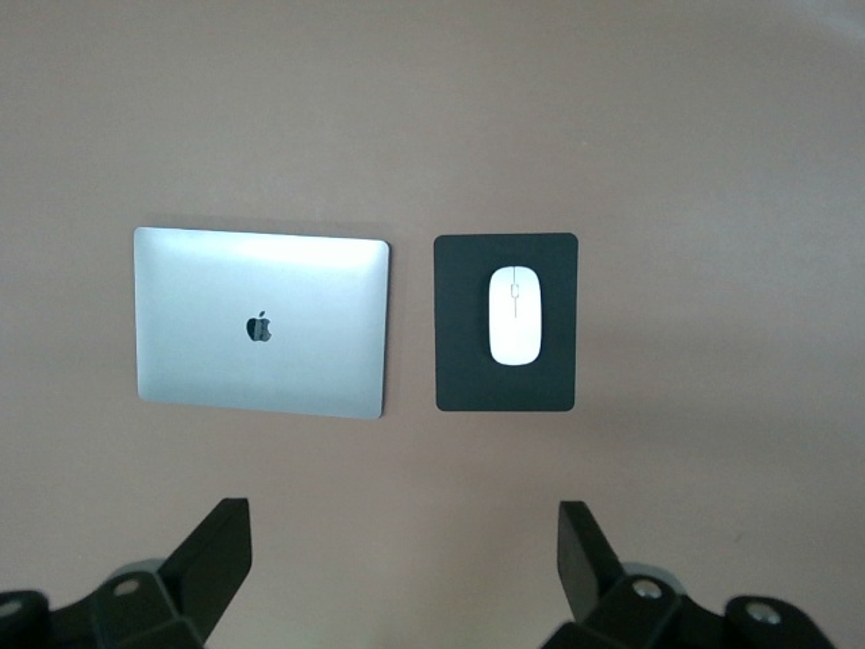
Ignore everything else; how wide is the mouse?
a) 3.1 centimetres
b) 5.7 centimetres
b)
How long is the mouse?
a) 5.1 centimetres
b) 11.0 centimetres
b)
what is distance of the mouse to the camera
a) 40.4 centimetres
b) 57.9 centimetres
b)
